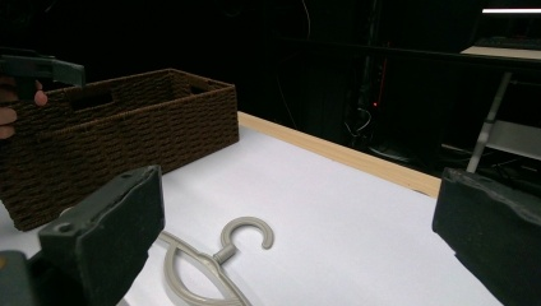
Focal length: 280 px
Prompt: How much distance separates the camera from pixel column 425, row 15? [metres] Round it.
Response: 1.39 m

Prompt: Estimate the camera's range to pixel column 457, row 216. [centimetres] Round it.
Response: 8 cm

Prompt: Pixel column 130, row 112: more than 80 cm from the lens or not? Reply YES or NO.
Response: NO

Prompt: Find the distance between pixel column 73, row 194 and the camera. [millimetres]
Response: 397 mm

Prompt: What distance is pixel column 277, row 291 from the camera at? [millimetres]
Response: 288 mm

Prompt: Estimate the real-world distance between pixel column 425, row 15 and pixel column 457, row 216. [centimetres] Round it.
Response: 166 cm

